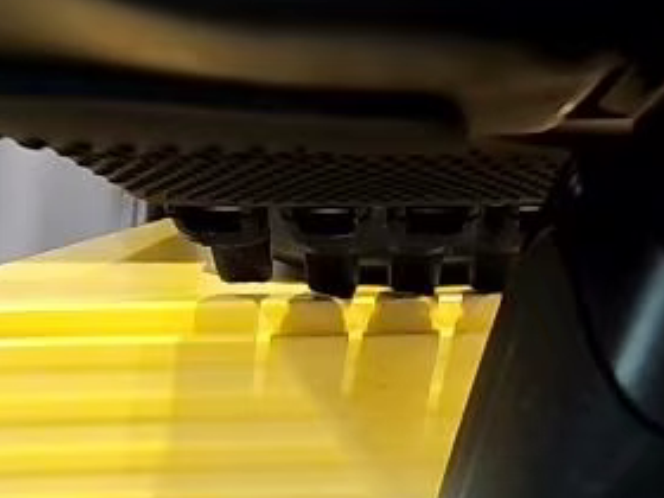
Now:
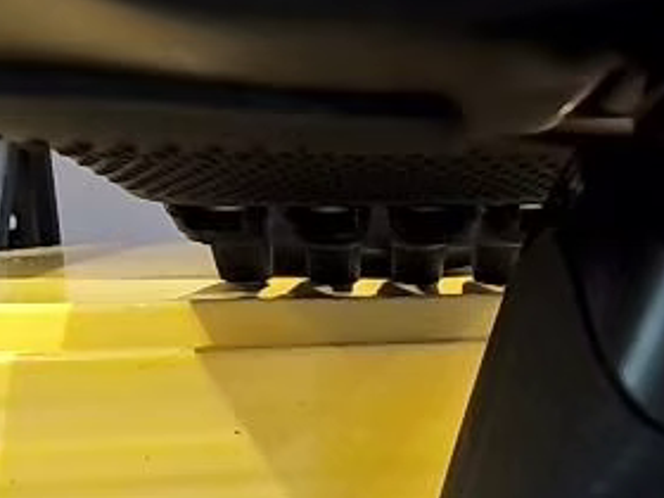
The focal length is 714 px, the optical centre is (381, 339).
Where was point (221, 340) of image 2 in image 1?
[376, 333]
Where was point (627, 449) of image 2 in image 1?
on the gripper
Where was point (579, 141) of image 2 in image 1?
on the gripper
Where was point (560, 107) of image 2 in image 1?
on the gripper
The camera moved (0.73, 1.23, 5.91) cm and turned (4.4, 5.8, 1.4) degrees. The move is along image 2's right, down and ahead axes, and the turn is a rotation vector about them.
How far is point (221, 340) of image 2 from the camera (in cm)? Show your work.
Match in image 1: (376, 333)
Lens distortion: small
Corrected for the turn = (376, 333) rotated by (-4.4, -5.8, -1.4) degrees = (304, 389)
Shift in x = 304 - 221 = 83 px
Pixels from centre = 304 - 381 = -77 px
Depth = (focal length * move right - pixels from centre * move ahead) / shift = (714 * 0.73 - (-77) * 5.91) / 83 = (521.22 - (-455.07)) / 83 = 976.29 / 83 = 11.8 cm
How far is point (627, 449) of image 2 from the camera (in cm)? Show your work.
Match in image 1: it moves with the camera, so can't triangulate
Depth by eye ≈ 6.8 cm
